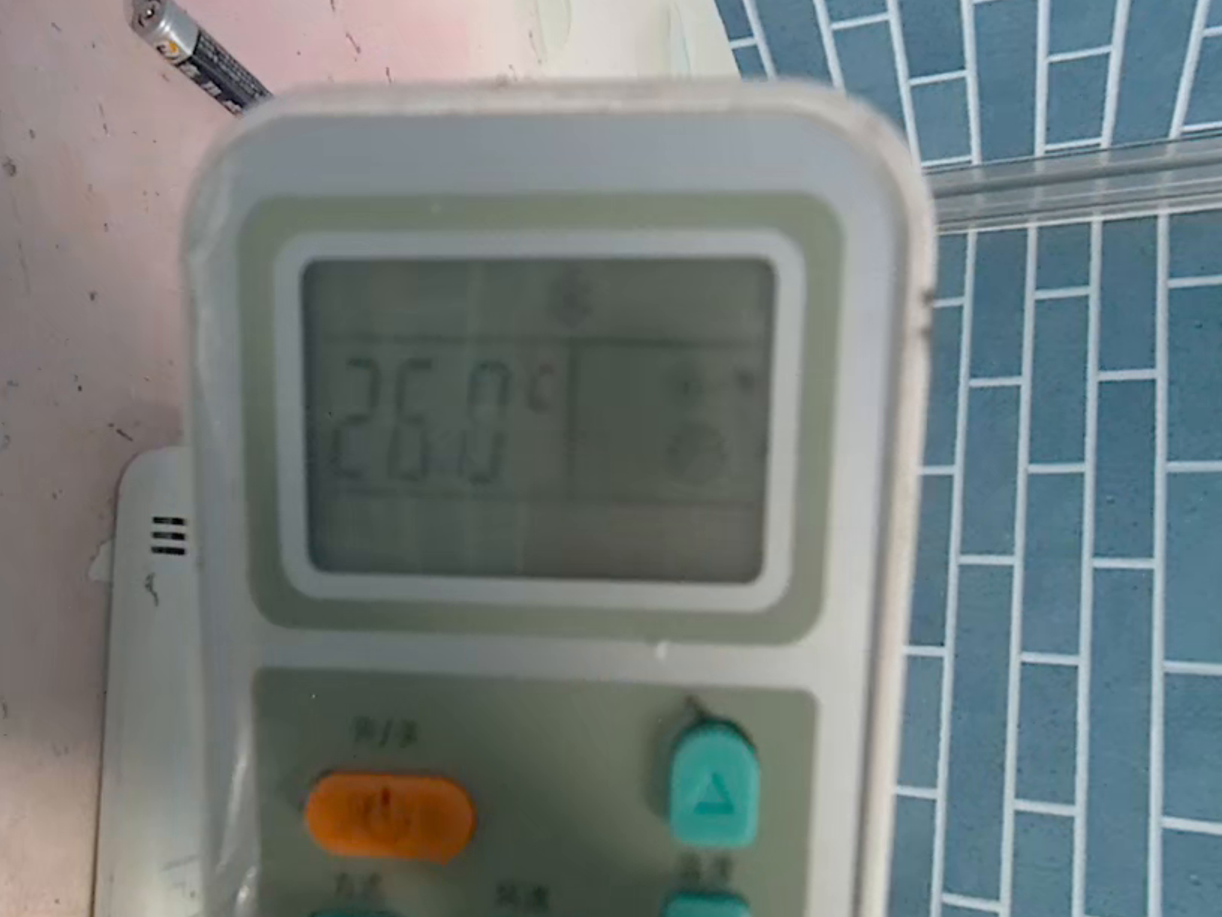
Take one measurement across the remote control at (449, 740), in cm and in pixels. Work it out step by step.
Real span ≈ 4.9 cm
Opposite edges: (199, 740), (894, 740)
Apparent span = 894 − 199 = 695 px
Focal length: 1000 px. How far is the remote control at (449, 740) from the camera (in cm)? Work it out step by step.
Depth = focal length × real span ÷ apparent span = 1000 × 4.9 ÷ 695 = 7.1 cm
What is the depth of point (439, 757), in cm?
7.0
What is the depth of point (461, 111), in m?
0.063
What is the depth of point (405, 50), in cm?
30.7
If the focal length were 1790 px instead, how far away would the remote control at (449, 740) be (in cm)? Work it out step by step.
Depth = focal length × real span ÷ apparent span = 1790 × 4.9 ÷ 695 = 12.6 cm
